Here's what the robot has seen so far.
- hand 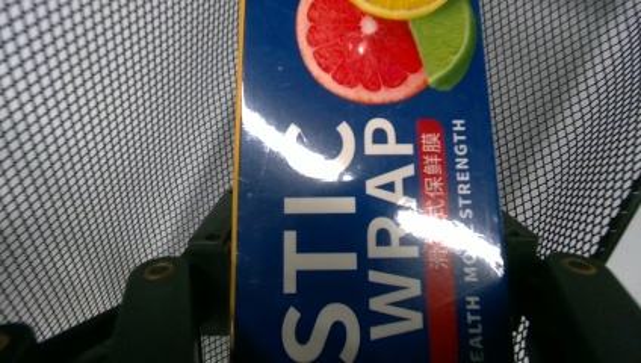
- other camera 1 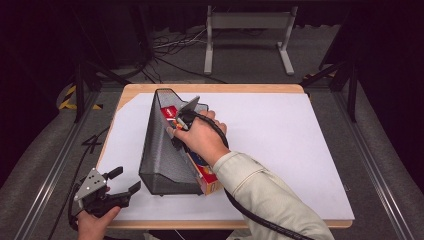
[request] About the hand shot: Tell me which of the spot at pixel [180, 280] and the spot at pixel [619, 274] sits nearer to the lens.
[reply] spot at pixel [180, 280]
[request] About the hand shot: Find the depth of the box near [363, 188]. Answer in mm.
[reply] 70
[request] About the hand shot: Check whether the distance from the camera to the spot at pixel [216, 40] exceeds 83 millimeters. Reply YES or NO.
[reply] YES
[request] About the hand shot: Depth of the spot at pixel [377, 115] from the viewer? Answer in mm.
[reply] 73
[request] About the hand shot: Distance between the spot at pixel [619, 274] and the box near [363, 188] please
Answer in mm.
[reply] 157
